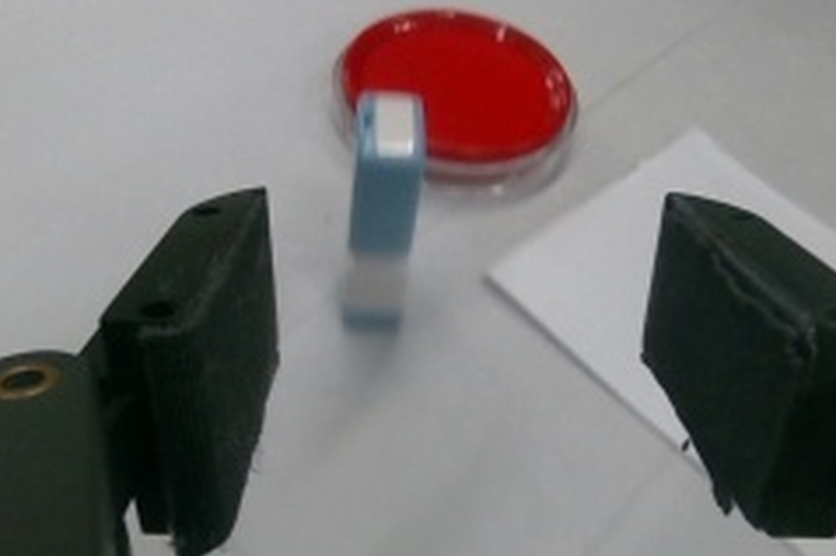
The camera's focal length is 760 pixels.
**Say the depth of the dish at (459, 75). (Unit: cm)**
24.8 cm

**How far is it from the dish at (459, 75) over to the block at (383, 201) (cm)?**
10.0 cm

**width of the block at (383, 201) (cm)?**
1.4 cm

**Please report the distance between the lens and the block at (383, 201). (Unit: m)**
0.166 m

